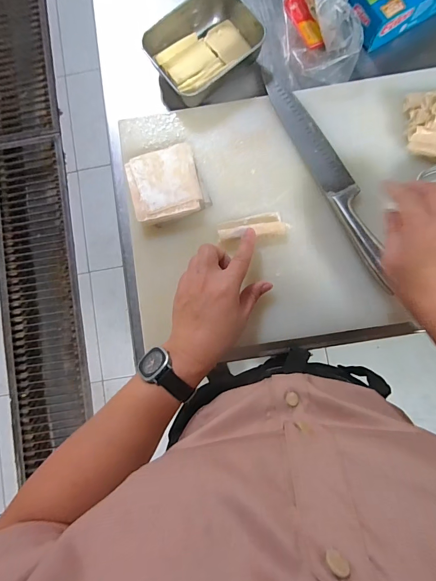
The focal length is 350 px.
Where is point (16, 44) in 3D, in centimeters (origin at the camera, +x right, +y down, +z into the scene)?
(-94.4, -115.6, 163.9)

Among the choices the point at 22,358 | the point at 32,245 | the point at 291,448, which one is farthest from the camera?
the point at 32,245

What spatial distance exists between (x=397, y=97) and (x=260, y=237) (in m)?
0.25

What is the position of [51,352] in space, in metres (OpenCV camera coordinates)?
(-0.719, 0.266, 1.537)

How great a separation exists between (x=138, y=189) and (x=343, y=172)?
0.820 ft

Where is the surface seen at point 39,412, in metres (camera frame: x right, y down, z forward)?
(-0.719, 0.492, 1.441)

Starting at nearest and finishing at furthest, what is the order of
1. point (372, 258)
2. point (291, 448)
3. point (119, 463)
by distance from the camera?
point (291, 448), point (119, 463), point (372, 258)

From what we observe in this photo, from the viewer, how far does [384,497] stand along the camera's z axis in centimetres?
18.5

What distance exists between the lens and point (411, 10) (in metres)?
0.43

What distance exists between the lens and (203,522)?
186 millimetres

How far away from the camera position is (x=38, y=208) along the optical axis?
5.166 feet

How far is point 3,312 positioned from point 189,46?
50.65 inches

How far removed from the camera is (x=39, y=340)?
1.53 metres

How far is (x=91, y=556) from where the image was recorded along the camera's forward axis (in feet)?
0.58

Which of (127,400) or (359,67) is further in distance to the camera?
(359,67)

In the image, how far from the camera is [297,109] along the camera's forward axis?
0.44 metres

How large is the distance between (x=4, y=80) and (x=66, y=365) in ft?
4.26

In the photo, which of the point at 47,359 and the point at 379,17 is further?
the point at 47,359

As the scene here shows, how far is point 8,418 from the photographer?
1375 millimetres

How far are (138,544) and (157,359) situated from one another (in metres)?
0.18

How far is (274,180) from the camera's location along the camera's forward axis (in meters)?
0.44

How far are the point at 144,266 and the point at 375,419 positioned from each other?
299 millimetres
